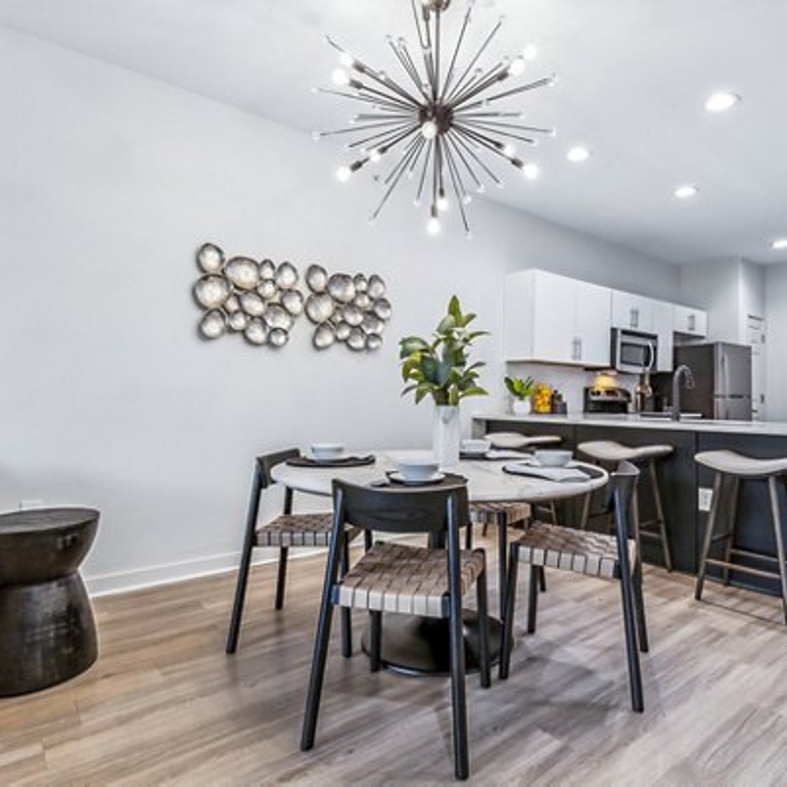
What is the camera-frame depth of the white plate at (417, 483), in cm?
178.6
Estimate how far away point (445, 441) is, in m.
2.311
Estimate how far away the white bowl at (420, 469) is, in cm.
178.6
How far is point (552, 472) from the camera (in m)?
2.056
